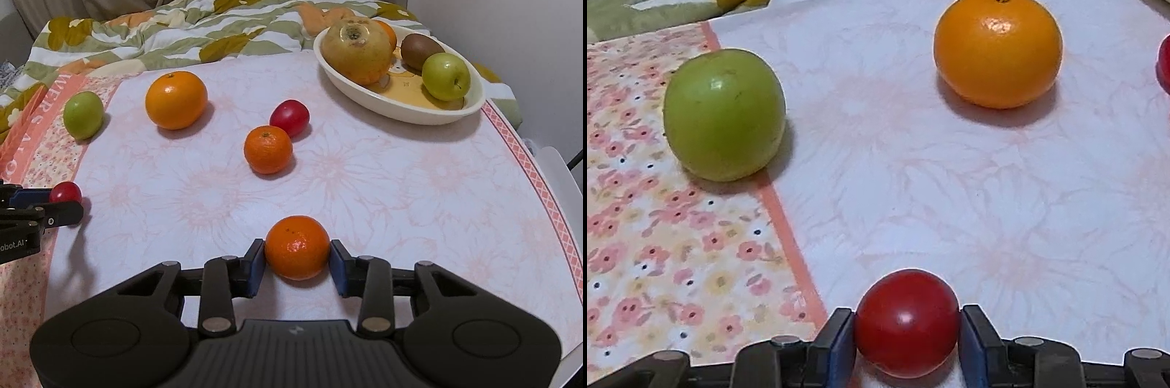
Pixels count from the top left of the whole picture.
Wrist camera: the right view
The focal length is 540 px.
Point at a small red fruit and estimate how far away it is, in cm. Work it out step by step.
Pixel: (906, 309)
Opposite edges: (906, 269), (906, 379)
Size in the image = 379 - 269 = 110 px
Physical size ≈ 3.1 cm
Distance from the camera = focal length * physical size / size in the image = 540 * 3.1 / 110 = 15.2 cm
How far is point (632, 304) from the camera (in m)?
0.177
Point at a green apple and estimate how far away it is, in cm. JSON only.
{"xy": [724, 116], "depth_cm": 18.9}
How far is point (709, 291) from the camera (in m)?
0.182
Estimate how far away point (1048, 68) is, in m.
0.221
